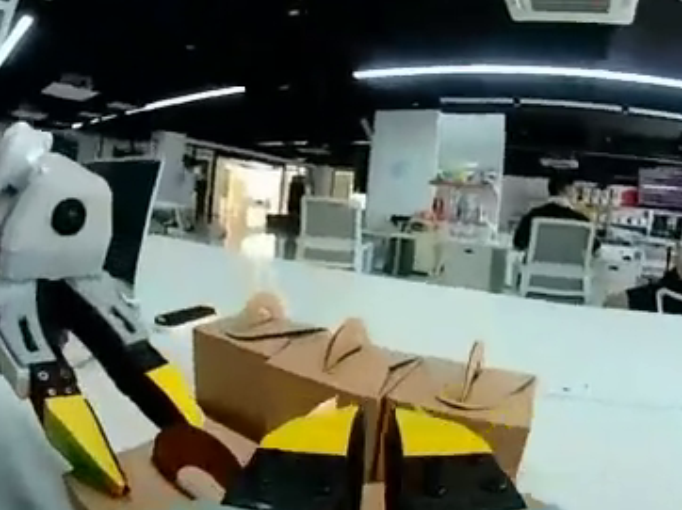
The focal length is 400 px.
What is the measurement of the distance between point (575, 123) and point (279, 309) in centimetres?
533.2

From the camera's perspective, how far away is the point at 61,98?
425.4 centimetres

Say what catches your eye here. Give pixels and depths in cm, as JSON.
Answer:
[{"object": "table", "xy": [667, 431], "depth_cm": 28.2}]

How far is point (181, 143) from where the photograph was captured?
15.753ft

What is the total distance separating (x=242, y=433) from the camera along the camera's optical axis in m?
0.33

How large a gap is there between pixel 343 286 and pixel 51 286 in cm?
81.0

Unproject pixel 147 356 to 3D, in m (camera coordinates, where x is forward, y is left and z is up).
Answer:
(0.194, 0.106, -0.057)

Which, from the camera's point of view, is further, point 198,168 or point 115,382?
point 198,168

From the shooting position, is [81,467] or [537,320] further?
[537,320]

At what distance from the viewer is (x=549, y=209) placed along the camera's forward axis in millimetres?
2410

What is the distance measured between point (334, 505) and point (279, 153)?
4.93 metres

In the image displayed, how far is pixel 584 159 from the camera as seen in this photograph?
14.249 ft

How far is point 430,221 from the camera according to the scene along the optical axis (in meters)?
3.74

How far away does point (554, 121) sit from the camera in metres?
4.42

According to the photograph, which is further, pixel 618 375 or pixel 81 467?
pixel 618 375

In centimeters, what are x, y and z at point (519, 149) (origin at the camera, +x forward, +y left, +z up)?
(458.2, -226.3, 133.0)

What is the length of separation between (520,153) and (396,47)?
2271 millimetres

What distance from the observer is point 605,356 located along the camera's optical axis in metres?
0.52
